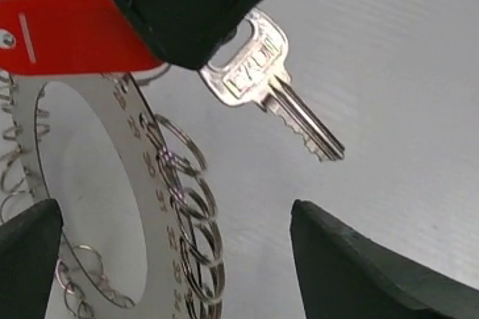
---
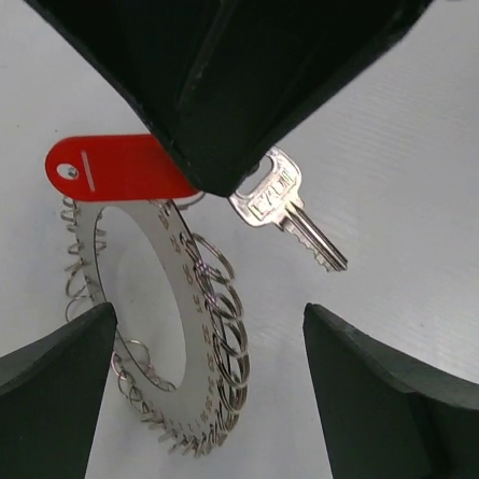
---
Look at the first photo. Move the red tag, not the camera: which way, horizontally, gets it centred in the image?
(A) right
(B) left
A
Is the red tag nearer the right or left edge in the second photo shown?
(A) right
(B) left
B
